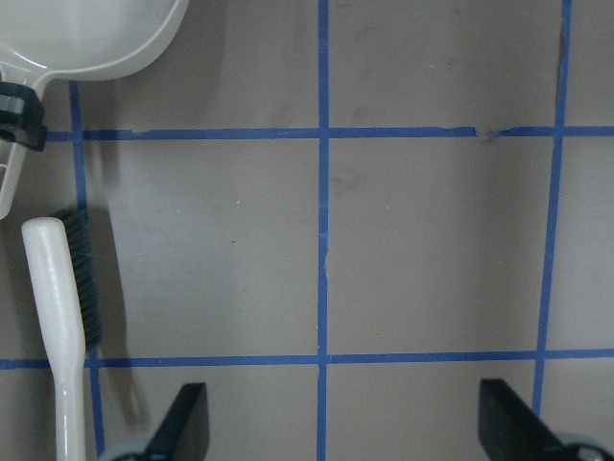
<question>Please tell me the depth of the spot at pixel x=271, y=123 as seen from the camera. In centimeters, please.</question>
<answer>Around 44.5 centimeters.</answer>
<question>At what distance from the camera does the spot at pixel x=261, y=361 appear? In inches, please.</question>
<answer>That's 19.0 inches.</answer>
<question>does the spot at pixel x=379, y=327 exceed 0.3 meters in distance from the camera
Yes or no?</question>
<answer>yes</answer>
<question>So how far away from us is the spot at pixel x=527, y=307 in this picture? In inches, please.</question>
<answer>I'd estimate 18.9 inches.</answer>
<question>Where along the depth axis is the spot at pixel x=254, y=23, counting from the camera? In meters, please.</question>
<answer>0.430 meters, roughly.</answer>
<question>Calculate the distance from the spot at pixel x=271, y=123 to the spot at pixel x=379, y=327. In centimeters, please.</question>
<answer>It's about 24.2 centimeters.</answer>
